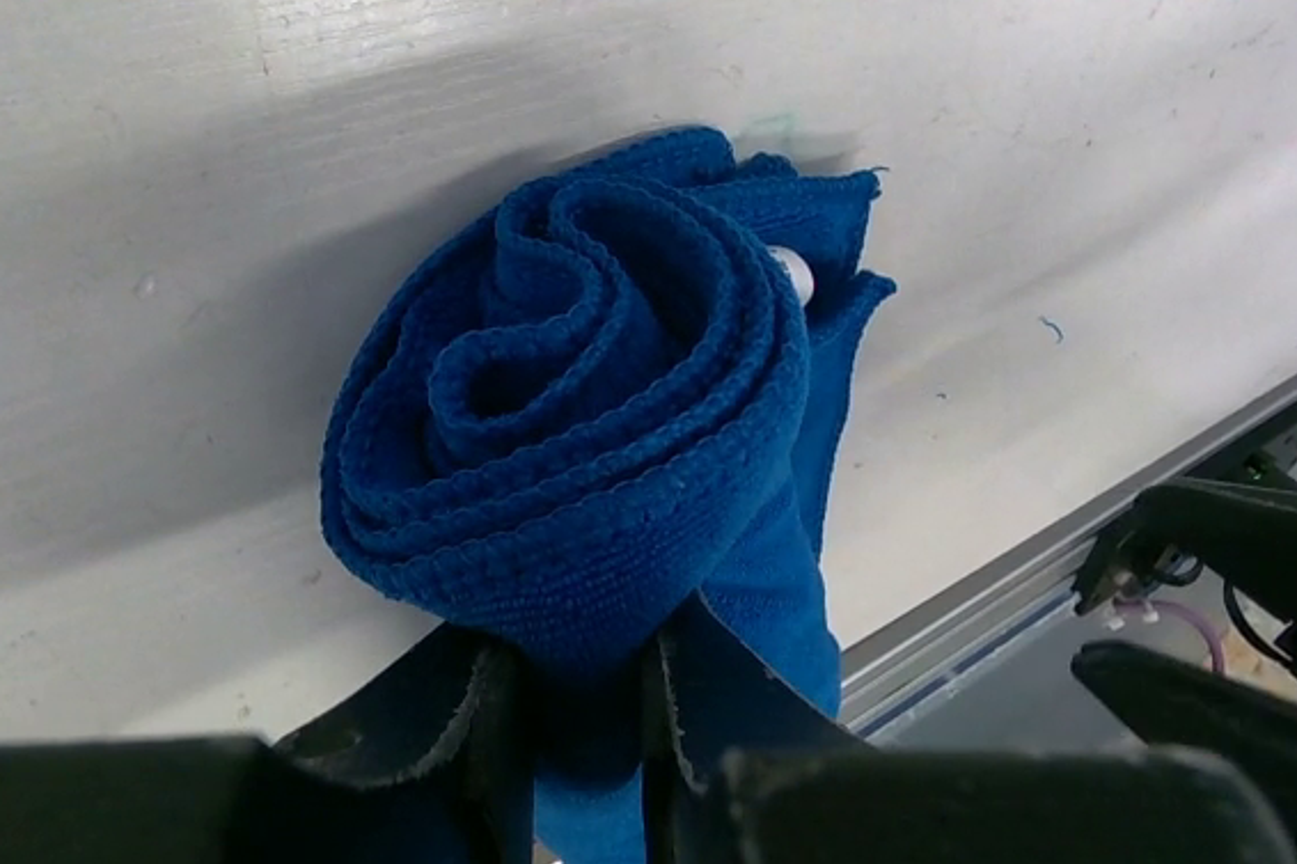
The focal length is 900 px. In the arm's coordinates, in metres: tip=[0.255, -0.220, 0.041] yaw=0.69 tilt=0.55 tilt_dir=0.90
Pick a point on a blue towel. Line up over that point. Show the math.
Blue towel: pixel (585, 422)
Going straight down, the gripper lands at: (518, 427)
Gap right in the image ≈ -0.012 m, after correcting for the viewing angle (in raw pixels, the point is right of the landing spot)
Gap up in the image ≈ 0.051 m
Image right, in the arm's axes = (cos(yaw), sin(yaw)) = (cos(0.69), sin(0.69)) = (0.771, 0.637)
Image up, in the arm's axes = (-sin(yaw), cos(yaw)) = (-0.637, 0.771)
Move = gap right * image right + gap up * image up = -0.012 * (0.771, 0.637) + 0.051 * (-0.637, 0.771) = (-0.042, 0.032) m
New position = tip + move = (0.255, -0.220) + (-0.042, 0.032) = (0.213, -0.188) m
Distance to move = sqrt((-0.042)^2 + 0.032^2) = 0.053 m
Lined up already (within 0.02 m)? 0.053 >= 0.02, so no
